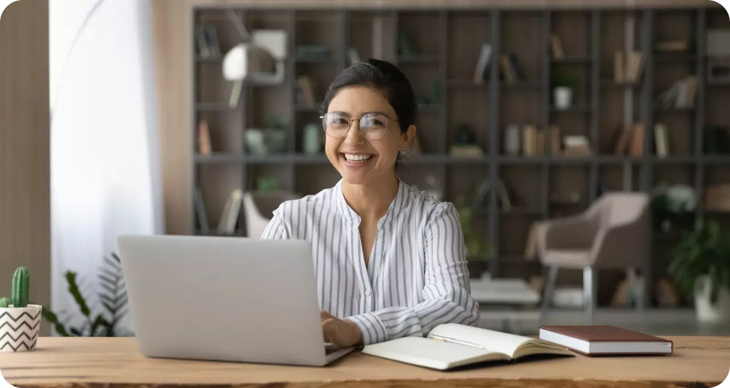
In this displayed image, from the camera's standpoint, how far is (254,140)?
6.51 metres

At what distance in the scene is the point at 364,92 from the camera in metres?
1.79

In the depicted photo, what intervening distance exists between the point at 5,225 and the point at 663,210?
17.2ft

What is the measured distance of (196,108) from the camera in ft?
21.4

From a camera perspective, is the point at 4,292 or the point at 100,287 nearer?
the point at 4,292

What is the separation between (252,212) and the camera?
19.3 feet

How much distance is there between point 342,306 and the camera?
1.84 metres

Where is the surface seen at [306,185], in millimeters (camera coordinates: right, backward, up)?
(-500, -6809, 76)

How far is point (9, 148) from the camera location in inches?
109

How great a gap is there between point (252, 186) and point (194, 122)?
75cm

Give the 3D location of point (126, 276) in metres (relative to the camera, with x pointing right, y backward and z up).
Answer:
(-0.38, -1.28, -0.13)

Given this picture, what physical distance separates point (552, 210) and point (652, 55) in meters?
1.50

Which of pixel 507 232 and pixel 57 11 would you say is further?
pixel 507 232

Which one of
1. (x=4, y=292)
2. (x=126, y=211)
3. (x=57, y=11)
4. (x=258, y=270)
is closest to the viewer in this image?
(x=258, y=270)

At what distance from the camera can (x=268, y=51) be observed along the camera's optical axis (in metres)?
5.29

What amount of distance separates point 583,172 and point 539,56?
1.04 metres

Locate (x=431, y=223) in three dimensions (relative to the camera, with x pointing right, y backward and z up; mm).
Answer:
(154, -1851, -70)

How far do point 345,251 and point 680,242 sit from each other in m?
5.52

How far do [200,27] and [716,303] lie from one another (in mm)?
4546

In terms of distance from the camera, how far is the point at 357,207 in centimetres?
190

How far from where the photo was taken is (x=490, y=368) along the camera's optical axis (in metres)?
1.25

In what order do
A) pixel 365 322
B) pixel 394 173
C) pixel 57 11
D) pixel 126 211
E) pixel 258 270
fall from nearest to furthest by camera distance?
pixel 258 270, pixel 365 322, pixel 394 173, pixel 57 11, pixel 126 211

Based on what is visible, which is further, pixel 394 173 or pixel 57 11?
pixel 57 11
